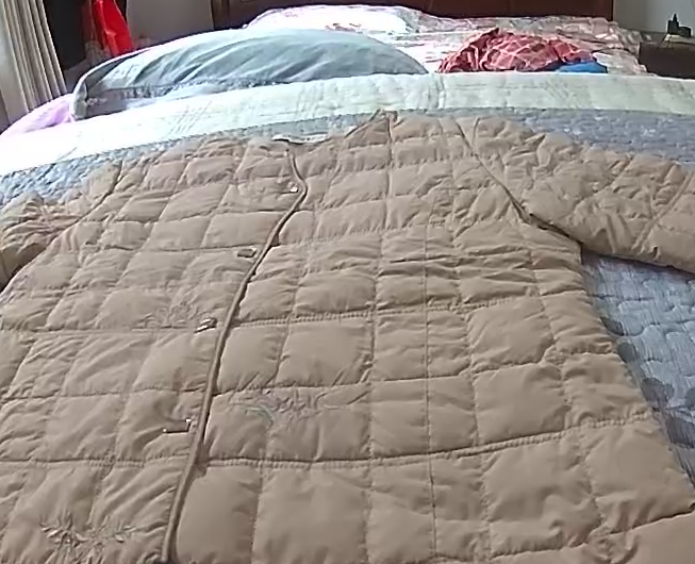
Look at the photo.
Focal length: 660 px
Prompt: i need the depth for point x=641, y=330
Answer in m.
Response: Estimated at 0.398 m.

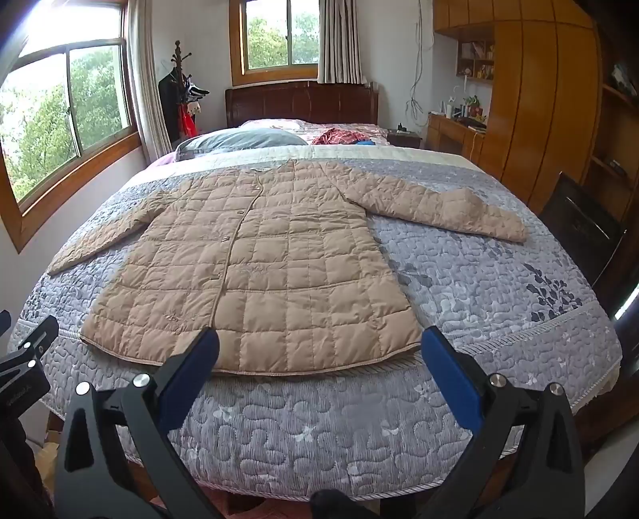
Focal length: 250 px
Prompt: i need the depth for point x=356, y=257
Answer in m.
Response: Estimated at 0.380 m.

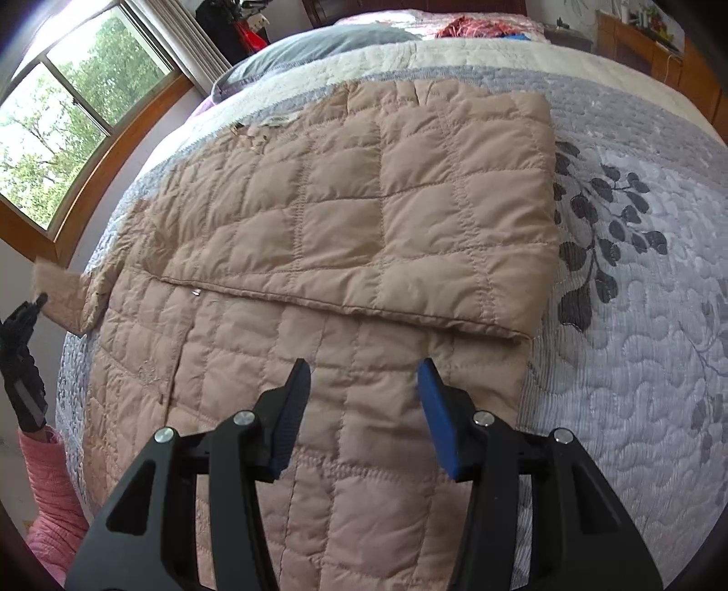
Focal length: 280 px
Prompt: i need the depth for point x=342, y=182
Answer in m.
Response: Estimated at 0.205 m.

